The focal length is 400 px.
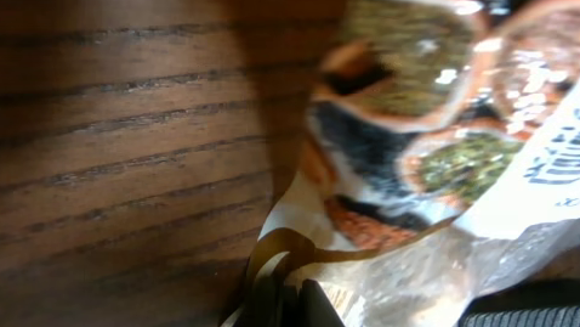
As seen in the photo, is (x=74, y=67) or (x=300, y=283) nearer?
(x=74, y=67)

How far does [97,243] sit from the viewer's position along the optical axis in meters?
0.065

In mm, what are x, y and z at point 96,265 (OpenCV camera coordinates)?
(-33, 17, 66)

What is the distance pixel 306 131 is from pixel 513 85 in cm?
4.5

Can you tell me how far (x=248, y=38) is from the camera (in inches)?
2.45

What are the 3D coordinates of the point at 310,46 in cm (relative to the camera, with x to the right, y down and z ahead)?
(0.3, -2.0, 6.7)

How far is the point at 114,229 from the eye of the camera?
0.065 m

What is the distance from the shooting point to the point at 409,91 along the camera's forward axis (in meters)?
0.075

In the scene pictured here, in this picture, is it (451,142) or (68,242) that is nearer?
(68,242)

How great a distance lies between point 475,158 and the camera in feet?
0.292

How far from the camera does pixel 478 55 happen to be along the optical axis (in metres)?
0.075

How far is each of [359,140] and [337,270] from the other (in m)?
0.035

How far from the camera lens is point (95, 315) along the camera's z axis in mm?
70

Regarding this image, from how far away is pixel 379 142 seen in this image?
0.079 metres

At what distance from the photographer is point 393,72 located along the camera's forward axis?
7.2 centimetres

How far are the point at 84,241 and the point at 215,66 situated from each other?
0.115 feet

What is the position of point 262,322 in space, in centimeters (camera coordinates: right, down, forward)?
(-0.5, 2.8, 7.0)

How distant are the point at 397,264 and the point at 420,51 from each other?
0.055m

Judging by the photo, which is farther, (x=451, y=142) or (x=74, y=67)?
(x=451, y=142)

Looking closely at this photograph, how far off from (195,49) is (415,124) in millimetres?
44
